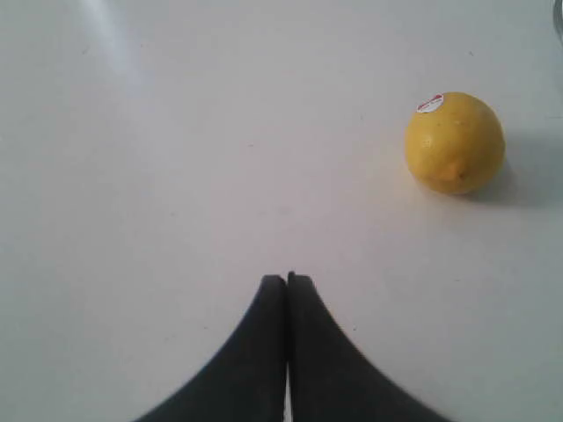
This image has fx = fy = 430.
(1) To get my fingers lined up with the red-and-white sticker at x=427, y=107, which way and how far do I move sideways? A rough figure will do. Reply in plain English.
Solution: 8 cm to the right, roughly.
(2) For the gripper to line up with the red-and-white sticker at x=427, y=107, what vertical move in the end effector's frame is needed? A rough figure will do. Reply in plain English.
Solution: Shift 3 cm up to line up.
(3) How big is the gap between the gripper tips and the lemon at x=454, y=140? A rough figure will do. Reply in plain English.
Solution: Looks like 16 cm.
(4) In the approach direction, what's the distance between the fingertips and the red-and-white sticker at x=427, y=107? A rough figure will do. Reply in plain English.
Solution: 15 cm or so.
